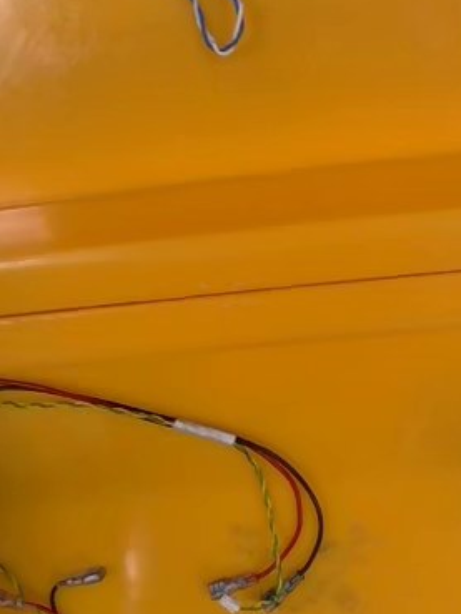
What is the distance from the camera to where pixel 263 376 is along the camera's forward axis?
0.240 metres

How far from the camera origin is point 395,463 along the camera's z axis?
0.246m

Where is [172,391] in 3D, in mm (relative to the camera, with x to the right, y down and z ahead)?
(-22, 32, 245)

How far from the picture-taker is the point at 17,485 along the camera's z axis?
0.263 meters

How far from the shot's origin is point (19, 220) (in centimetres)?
21.0

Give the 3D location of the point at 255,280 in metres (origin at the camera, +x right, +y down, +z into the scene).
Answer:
(0.006, -0.006, 0.164)

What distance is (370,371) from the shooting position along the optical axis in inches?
9.29

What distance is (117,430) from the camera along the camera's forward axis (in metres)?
0.252

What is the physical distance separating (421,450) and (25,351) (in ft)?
0.493

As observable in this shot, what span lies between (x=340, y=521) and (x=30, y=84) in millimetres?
193

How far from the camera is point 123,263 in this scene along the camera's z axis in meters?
0.166

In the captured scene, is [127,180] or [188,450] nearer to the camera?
[127,180]

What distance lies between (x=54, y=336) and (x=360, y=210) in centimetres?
8.4

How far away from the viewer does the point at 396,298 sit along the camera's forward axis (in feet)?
0.530

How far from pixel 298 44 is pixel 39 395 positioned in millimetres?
152

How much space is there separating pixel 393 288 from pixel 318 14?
0.092 m

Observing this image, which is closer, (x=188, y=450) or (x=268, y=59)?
(x=268, y=59)

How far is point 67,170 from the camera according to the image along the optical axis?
0.224 meters

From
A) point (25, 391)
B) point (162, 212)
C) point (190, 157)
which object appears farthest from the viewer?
point (25, 391)

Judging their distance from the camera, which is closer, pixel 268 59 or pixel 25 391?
pixel 268 59

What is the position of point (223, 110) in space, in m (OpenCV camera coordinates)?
(-0.002, -0.060, 0.213)

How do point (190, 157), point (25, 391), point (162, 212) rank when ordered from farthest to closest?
point (25, 391) > point (190, 157) > point (162, 212)

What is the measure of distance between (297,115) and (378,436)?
4.64 inches
